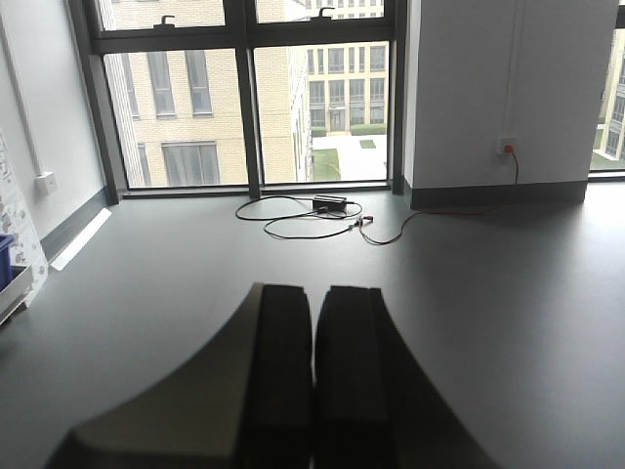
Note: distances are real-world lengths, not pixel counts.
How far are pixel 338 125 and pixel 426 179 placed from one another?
2.307ft

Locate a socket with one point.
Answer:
(507,147)

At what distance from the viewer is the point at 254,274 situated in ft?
6.624

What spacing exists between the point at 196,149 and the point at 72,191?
0.771 m

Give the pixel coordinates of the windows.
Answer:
(196, 108)

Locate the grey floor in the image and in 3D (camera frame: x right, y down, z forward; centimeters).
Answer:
(508,294), at (75.7, 30.1, 176.7)

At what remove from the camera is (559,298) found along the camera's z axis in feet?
5.674

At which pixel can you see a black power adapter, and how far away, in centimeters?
(329, 204), 265.5 centimeters

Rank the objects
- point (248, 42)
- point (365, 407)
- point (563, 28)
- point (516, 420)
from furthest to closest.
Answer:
point (248, 42), point (563, 28), point (516, 420), point (365, 407)

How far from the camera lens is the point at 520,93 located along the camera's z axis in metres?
2.369

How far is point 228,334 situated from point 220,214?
102.13 inches

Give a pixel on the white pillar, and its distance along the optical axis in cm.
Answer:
(469, 88), 236.3 cm

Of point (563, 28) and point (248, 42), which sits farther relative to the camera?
point (248, 42)

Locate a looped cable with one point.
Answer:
(294, 228)

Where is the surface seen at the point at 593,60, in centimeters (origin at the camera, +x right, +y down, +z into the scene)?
(139.4, -72.7, 230.7)

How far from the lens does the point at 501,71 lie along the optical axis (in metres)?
2.330

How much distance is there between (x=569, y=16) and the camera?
2.234 metres

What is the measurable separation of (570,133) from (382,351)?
9.000 ft

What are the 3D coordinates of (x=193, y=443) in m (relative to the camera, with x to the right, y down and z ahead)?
(-0.014, 0.031, 0.065)

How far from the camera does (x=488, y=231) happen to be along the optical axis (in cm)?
225.3

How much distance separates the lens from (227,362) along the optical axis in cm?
8.7

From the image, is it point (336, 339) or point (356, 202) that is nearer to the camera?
point (336, 339)

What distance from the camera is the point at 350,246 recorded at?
2194 mm
